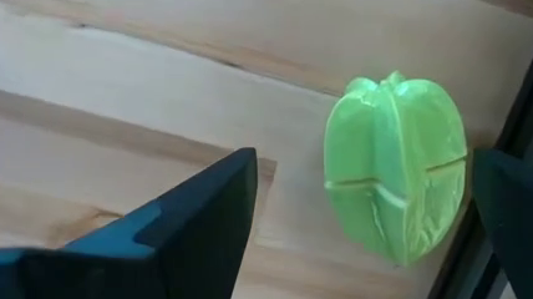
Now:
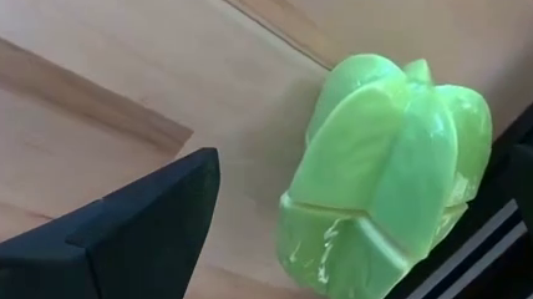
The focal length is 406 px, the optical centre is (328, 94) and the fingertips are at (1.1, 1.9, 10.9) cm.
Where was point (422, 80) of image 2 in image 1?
[393, 82]
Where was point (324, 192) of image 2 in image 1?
[345, 171]
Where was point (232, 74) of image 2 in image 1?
[287, 118]
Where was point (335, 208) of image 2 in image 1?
[356, 181]
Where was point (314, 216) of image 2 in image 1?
[350, 189]
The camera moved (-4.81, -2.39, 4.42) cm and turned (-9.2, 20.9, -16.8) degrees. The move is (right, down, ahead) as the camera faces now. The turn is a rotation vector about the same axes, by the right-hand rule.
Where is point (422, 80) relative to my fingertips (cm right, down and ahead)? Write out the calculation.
Match in image 1: (393, 82)
Lens distortion: small
Without the rotation = (393, 82) rotated by (9.2, -20.9, 16.8) degrees = (255, 14)
Parallax in x = 255 - 422 = -167 px
Pixels from centre = 255 - 328 = -73 px
Depth = (focal length * move right - pixels from centre * move ahead) / parallax = (406 * (-4.81) - (-73) * 4.42) / (-167) = (-1952.86 - (-322.66)) / (-167) = -1630.2 / (-167) = 9.8 cm
Right of the camera = (x - centre x) * depth / focal length = (422 - 328) * 9.8 / 406 = 2.3 cm
Down from the camera = (y - centre y) * depth / focal length = (80 - 94) * 9.8 / 406 = -0.3 cm
From the fingertips = (right, down, depth) - fingertips = (2.3, -0.3, 9.8) - (1.1, 1.9, 10.9) = (1.2, -2.2, -1.1) cm
Between the fingers? no
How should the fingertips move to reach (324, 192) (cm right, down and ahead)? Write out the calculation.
Match in image 1: (345, 171)
Lens distortion: small
Without the rotation = (345, 171) rotated by (9.2, -20.9, 16.8) degrees = (180, 87)
Parallax in x = 180 - 324 = -144 px
Pixels from centre = 180 - 328 = -148 px
Depth = (focal length * move right - pixels from centre * move ahead) / parallax = (406 * (-4.81) - (-148) * 4.42) / (-144) = (-1952.86 - (-654.16)) / (-144) = -1298.7 / (-144) = 9.0 cm
Right of the camera = (x - centre x) * depth / focal length = (324 - 328) * 9.0 / 406 = -0.1 cm
Down from the camera = (y - centre y) * depth / focal length = (192 - 94) * 9.0 / 406 = 2.2 cm
From the fingertips = (right, down, depth) - fingertips = (-0.1, 2.2, 9.0) - (1.1, 1.9, 10.9) = (-1.2, 0.3, -1.9) cm
Between the fingers? yes
